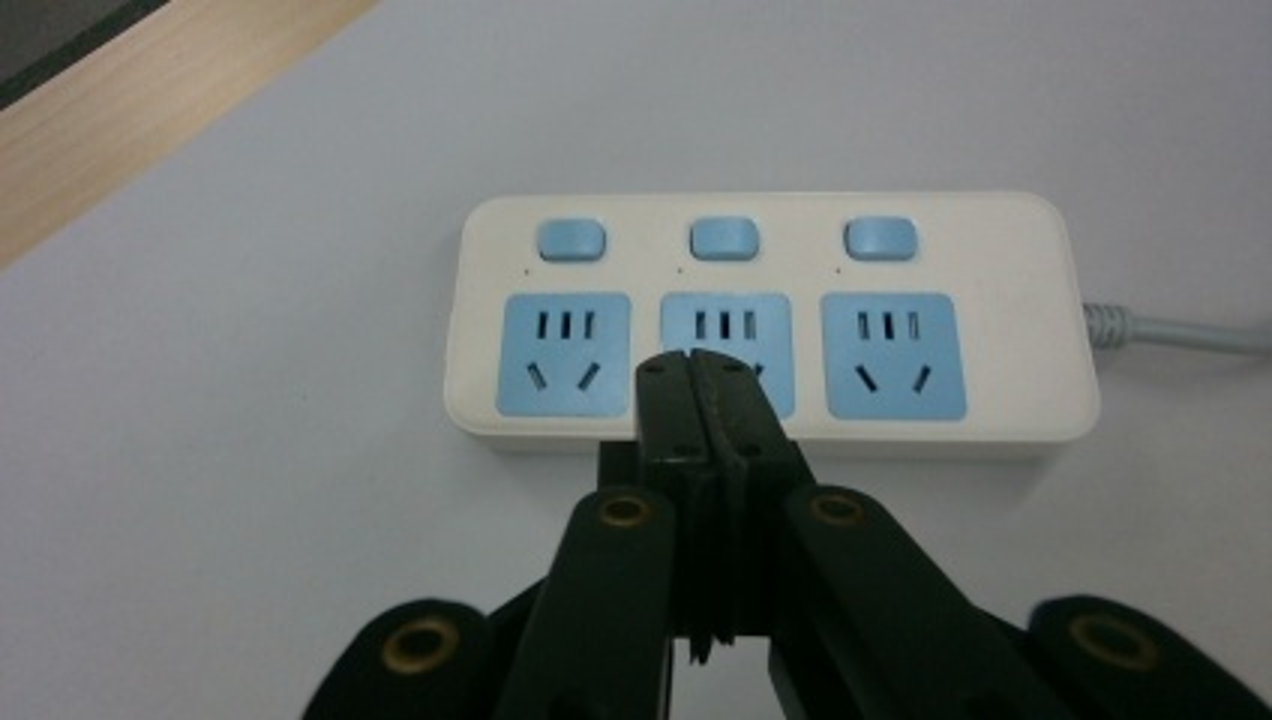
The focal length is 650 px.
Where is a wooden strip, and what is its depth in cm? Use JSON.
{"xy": [133, 100], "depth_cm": 26.9}
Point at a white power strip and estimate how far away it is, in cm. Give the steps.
Location: (889, 298)
Opposite edges: (451, 324), (1084, 324)
Size in pixels = 1084 - 451 = 633 px
True size ≈ 16.9 cm
Depth = focal length · true size / size in pixels = 650 · 16.9 / 633 = 17.4 cm
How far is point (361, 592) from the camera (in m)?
0.185
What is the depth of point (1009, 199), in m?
0.182
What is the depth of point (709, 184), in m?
0.222
